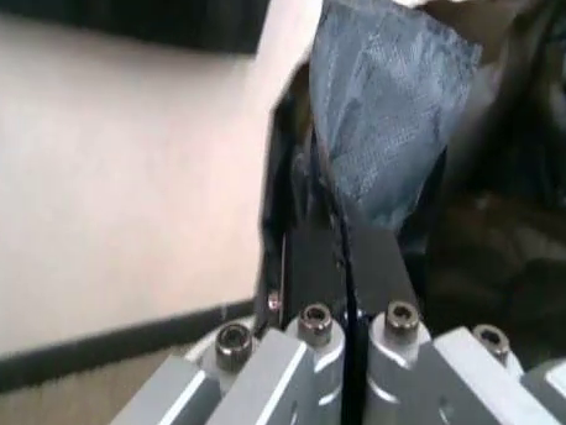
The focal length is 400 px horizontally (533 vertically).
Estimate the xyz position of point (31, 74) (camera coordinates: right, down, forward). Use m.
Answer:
(-0.235, -0.097, 0.382)

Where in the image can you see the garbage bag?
[485,187]

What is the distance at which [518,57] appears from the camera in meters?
0.214

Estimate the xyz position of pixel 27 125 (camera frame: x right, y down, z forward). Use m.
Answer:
(-0.251, -0.064, 0.403)

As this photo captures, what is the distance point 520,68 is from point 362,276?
0.172 m

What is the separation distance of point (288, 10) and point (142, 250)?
1.009ft

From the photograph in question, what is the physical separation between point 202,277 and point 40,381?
24.6 centimetres

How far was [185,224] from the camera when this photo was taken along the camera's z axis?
57.5 centimetres

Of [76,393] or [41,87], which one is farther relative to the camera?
[76,393]

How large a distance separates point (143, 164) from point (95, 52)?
0.392 ft

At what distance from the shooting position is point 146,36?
0.391 metres

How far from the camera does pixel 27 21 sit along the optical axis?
0.360 m

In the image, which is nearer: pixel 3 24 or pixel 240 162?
pixel 3 24

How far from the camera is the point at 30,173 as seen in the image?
429mm

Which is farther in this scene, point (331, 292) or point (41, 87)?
point (41, 87)

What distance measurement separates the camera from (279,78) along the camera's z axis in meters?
0.527

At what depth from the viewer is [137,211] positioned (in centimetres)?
52.2

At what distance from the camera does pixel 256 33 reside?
448mm
